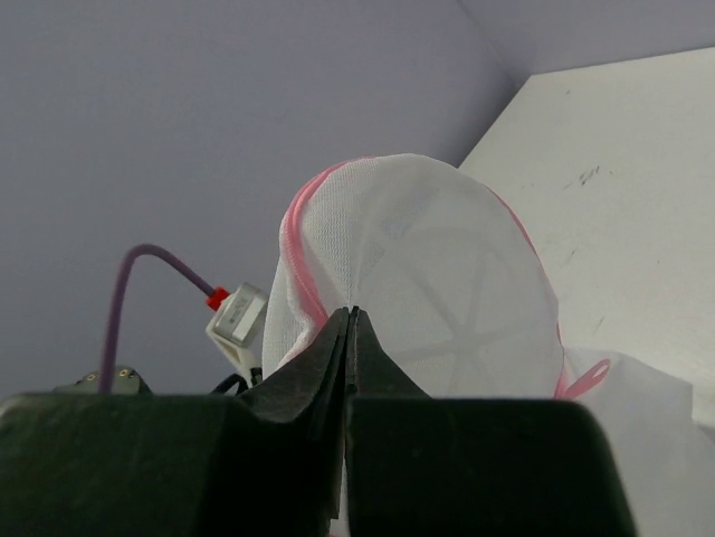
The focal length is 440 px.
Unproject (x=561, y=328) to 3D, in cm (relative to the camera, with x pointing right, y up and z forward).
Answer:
(17.4, -5.5, 39.1)

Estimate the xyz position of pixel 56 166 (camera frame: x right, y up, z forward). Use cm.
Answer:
(-38.0, 12.3, 53.3)

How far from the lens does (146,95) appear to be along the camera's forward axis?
21.72 inches

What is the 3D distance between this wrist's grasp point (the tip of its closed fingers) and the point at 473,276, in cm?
6.7

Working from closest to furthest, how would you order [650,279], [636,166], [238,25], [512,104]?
[650,279]
[636,166]
[238,25]
[512,104]

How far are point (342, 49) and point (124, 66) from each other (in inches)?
11.29

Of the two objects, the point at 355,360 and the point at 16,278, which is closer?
the point at 355,360

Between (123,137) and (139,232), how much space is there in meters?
0.124

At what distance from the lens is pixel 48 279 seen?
56.5cm

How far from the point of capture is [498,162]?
61.9 centimetres

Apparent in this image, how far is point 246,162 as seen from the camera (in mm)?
623

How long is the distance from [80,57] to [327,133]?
317 mm

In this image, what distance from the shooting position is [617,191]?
0.433 metres

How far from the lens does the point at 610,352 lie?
343 mm

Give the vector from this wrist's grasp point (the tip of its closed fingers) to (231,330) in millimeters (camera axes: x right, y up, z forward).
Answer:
(-91, -27, 163)

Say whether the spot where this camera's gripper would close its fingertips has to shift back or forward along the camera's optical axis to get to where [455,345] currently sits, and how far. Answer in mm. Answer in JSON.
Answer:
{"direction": "forward", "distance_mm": 31}

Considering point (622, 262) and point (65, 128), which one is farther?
point (65, 128)

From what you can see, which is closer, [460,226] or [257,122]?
[460,226]

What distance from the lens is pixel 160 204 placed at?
595 millimetres

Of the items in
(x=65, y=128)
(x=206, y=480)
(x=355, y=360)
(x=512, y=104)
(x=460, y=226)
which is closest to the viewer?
(x=206, y=480)

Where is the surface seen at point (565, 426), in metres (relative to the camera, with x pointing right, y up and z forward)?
(0.015, -0.012, 0.033)

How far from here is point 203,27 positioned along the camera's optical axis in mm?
559

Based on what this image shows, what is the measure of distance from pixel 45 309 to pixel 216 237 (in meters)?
0.236

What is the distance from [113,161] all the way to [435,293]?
0.536m

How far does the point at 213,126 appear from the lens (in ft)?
1.953

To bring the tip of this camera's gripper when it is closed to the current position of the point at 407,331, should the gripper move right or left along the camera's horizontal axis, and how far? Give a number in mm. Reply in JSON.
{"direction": "right", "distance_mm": 21}

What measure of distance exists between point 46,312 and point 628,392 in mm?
666
